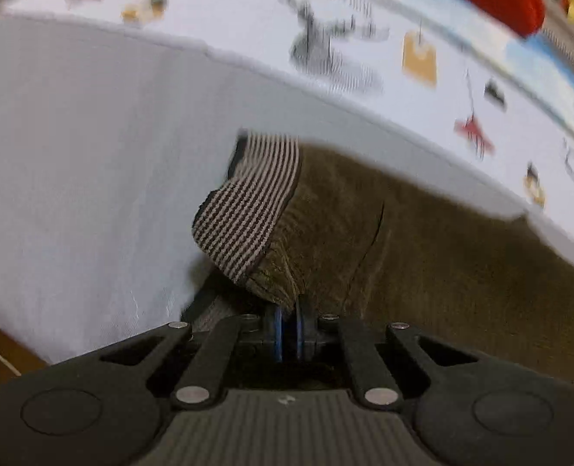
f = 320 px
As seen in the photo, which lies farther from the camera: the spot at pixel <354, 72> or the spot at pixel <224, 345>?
The spot at pixel <354, 72>.

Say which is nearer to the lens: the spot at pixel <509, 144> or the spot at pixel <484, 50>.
The spot at pixel <509, 144>.

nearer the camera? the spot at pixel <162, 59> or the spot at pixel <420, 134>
The spot at pixel <162, 59>.

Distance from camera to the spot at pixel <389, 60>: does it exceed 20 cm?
Yep.

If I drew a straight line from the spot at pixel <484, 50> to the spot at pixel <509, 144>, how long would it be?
25.5 cm.

